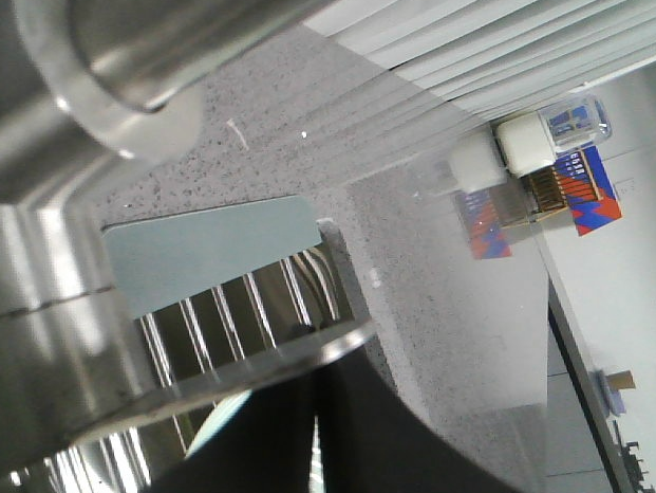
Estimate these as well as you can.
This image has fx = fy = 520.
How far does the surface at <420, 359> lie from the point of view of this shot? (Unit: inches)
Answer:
18.7 inches from the camera.
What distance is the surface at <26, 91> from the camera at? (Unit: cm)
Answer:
That's 8.8 centimeters.
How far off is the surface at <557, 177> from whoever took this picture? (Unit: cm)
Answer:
The depth is 177.1 centimeters.
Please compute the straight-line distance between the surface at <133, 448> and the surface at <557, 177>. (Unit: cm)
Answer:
My estimate is 179.6 centimeters.
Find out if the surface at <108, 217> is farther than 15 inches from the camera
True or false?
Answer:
False
